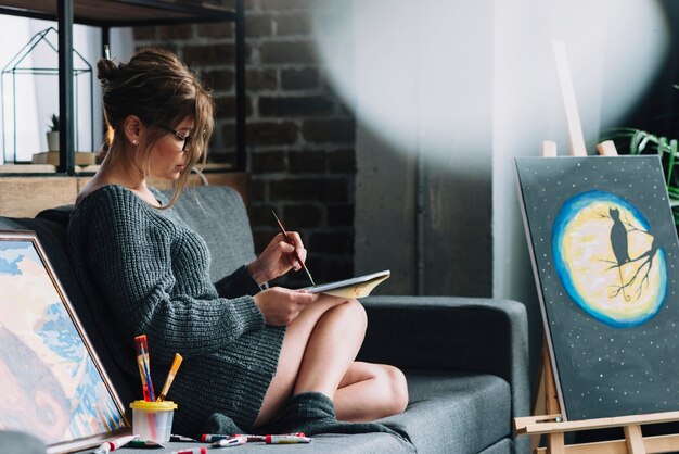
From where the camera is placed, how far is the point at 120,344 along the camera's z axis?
6.98 feet

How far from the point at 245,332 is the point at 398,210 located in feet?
4.17

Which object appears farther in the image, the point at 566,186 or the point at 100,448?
the point at 566,186

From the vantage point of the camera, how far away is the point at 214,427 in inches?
81.5

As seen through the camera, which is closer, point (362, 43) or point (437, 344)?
point (437, 344)

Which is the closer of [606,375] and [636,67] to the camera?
[606,375]

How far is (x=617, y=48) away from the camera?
3.57 metres

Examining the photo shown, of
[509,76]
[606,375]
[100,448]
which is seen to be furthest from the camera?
[509,76]

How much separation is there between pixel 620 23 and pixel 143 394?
2.27 metres

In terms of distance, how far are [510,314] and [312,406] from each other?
82cm

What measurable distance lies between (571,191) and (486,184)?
55 cm

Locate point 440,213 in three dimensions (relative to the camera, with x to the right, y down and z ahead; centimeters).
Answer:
(31, -4, 332)

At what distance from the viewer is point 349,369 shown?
2.41 meters

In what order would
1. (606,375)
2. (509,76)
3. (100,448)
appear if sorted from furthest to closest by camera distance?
(509,76) → (606,375) → (100,448)

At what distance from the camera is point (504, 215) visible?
334 cm

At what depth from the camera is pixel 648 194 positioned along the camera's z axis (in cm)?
275

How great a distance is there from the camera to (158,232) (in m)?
2.14

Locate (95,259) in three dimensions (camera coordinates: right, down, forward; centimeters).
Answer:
(-47, 6, 208)

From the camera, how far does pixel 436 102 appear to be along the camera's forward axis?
10.8ft

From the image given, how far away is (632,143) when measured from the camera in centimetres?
321

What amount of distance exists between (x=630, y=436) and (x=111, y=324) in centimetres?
124

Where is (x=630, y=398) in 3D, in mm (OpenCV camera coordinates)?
(690, 404, 2533)

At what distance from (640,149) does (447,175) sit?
1.89 ft
